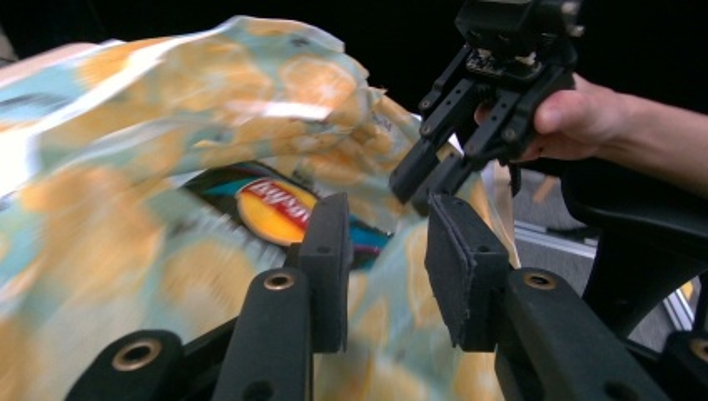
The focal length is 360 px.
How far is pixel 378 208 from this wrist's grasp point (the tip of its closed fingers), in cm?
13.4

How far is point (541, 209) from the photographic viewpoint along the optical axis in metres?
1.390

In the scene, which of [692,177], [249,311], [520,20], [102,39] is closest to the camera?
[249,311]

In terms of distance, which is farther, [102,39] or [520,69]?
[102,39]

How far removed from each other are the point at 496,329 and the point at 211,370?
0.188 ft

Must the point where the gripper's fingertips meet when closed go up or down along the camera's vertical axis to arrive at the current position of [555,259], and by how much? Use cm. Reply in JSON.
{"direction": "down", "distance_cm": 19.1}

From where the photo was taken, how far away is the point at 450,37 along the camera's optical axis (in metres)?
0.964

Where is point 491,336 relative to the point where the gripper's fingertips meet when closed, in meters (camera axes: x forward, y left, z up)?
(-0.034, -0.021, -0.023)

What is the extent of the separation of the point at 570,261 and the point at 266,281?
4.522ft

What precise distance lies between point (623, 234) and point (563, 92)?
0.603ft

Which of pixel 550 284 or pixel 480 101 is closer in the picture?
pixel 550 284

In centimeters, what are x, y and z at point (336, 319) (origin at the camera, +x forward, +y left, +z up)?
(7.7, 0.4, -2.5)

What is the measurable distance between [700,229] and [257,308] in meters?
0.392

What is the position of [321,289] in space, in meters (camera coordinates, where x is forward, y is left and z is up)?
(0.076, 0.007, -0.019)

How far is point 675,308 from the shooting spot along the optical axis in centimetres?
107.2

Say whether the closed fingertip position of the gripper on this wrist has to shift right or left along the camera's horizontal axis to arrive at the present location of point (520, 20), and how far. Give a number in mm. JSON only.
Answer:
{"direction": "right", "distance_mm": 83}

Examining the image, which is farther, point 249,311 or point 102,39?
point 102,39

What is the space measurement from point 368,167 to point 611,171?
0.860 ft

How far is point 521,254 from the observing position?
1.219 m

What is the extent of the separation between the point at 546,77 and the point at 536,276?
0.627 feet

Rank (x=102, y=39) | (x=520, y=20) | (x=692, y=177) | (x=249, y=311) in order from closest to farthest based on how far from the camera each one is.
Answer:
(x=249, y=311)
(x=520, y=20)
(x=692, y=177)
(x=102, y=39)

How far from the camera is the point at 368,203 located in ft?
0.818

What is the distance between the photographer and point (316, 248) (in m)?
0.078

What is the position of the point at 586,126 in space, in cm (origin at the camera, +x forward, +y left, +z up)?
(24.0, -15.5, 5.0)

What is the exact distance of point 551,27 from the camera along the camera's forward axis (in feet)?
0.684

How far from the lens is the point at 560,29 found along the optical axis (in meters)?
0.209

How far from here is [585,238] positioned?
127.9 cm
